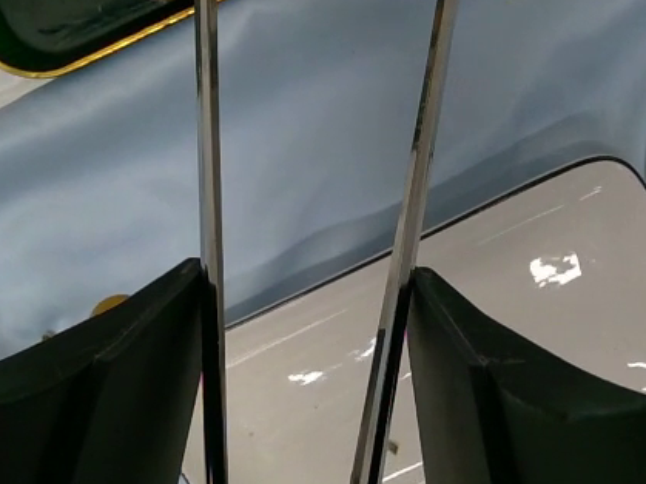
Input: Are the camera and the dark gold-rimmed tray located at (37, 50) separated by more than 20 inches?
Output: no
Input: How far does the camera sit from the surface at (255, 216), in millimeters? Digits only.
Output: 284
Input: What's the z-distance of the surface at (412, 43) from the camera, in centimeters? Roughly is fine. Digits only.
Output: 26
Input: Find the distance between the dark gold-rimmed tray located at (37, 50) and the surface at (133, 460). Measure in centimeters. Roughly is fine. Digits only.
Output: 22
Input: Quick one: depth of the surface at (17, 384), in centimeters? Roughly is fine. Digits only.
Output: 7
